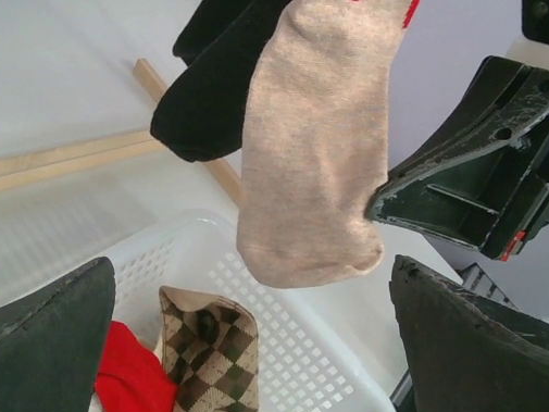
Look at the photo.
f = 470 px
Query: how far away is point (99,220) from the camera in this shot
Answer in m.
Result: 0.478 m
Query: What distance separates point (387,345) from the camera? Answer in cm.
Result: 59.4 cm
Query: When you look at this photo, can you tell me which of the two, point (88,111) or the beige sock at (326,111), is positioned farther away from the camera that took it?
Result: point (88,111)
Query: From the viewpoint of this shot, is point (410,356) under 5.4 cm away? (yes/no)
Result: no
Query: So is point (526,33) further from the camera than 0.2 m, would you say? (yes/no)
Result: yes
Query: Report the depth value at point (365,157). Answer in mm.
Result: 234 mm
